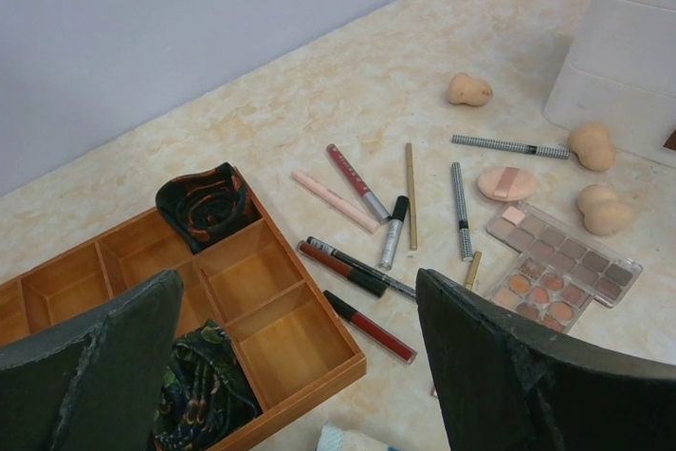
> the eyeshadow palette near <604, 272> or the wooden organiser near <252, 290> closer to fingers
A. the eyeshadow palette
B. the wooden organiser
B
